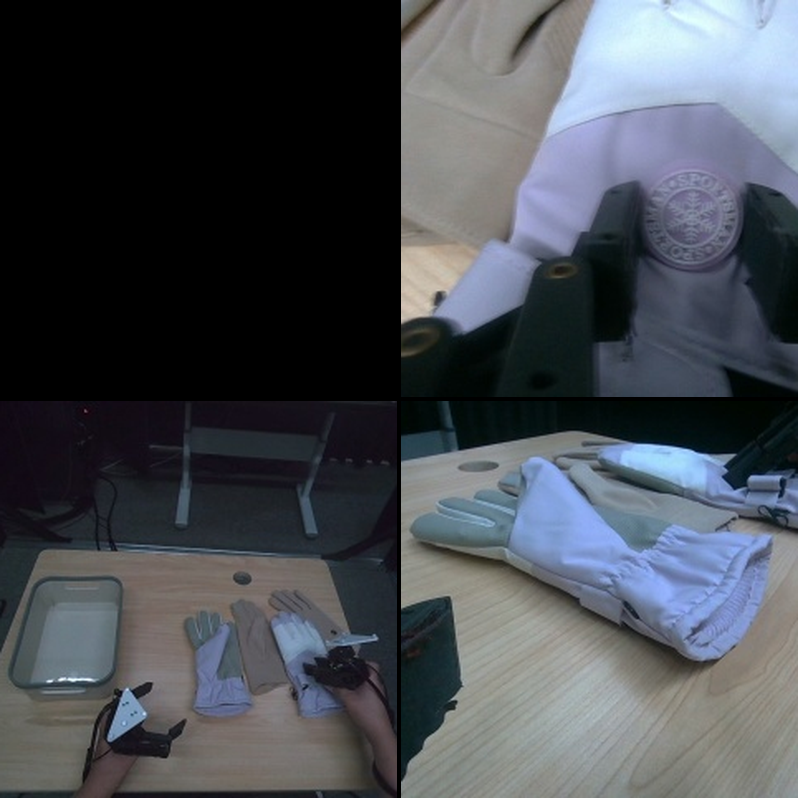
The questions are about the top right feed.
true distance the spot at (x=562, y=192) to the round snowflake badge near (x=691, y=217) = 3.7 centimetres
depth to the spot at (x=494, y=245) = 10.6 centimetres
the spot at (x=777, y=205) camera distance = 8.2 centimetres
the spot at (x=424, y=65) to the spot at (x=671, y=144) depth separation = 6.9 centimetres
